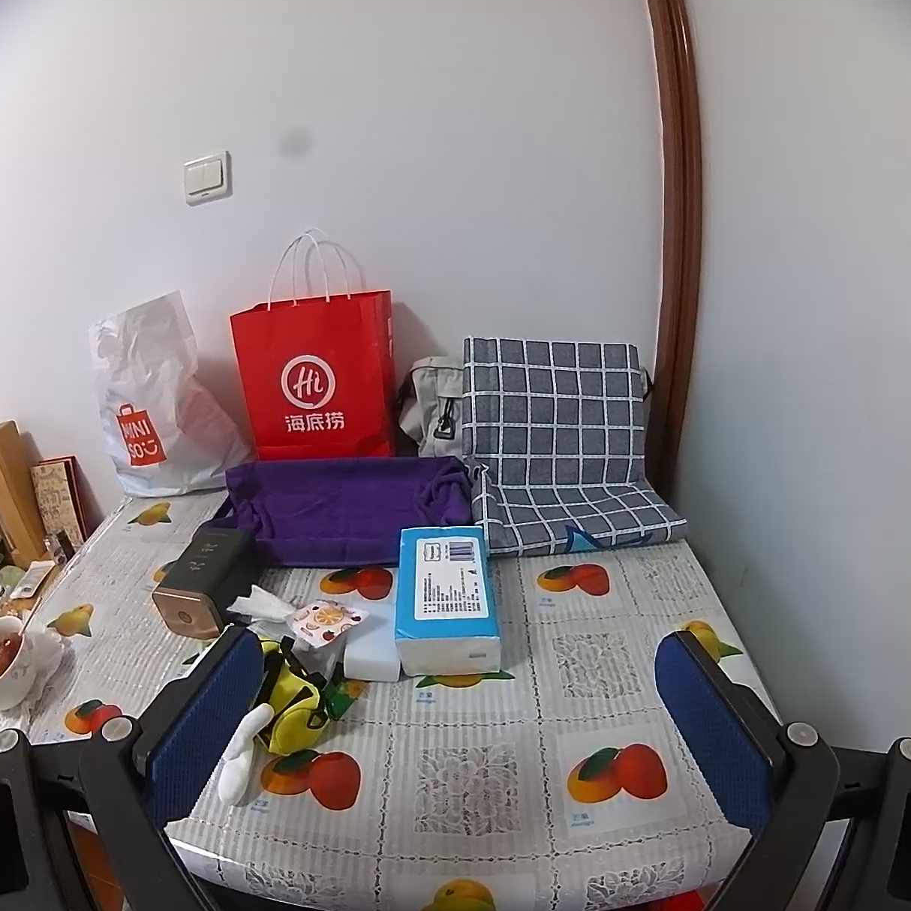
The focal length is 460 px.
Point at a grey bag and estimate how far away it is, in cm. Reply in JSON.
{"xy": [431, 393], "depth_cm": 68.6}
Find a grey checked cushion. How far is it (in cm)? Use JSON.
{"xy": [552, 413], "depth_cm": 63.1}
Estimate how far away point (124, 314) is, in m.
0.478
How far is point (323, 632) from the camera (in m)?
0.386
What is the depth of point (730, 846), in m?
0.231
